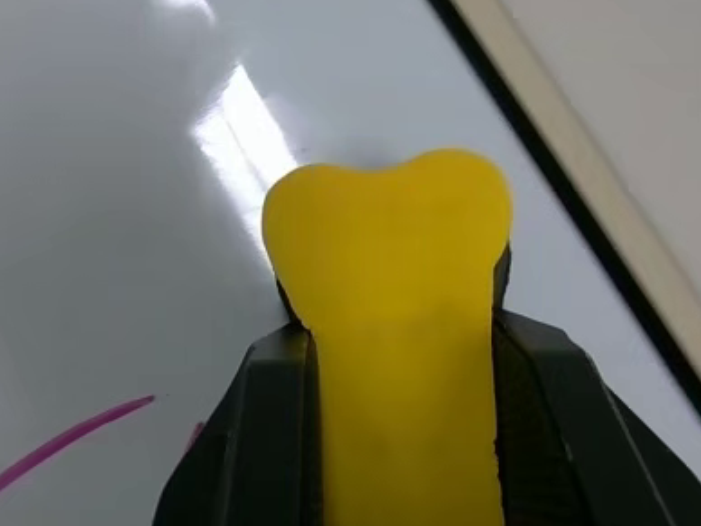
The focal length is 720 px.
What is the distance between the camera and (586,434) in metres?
0.07

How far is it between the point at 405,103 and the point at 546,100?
0.03 meters

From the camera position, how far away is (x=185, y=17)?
0.434 feet

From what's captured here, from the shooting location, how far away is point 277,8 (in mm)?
133

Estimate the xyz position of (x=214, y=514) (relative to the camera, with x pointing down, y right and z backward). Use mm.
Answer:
(23, -12, -64)

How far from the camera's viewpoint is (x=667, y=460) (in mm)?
69

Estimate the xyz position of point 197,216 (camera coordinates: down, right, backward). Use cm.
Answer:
(-0.8, -2.7, -12.7)

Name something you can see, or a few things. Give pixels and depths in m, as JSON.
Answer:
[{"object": "eraser", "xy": [394, 389], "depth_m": 0.089}]

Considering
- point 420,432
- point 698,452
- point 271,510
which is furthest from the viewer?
point 698,452

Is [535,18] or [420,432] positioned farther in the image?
[535,18]

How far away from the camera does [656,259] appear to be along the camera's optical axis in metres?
0.13

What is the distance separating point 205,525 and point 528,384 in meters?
0.04

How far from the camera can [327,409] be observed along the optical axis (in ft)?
0.29

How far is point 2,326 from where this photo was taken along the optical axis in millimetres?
121

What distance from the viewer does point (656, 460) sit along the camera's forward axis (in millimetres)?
68

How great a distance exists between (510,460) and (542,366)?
0.042ft
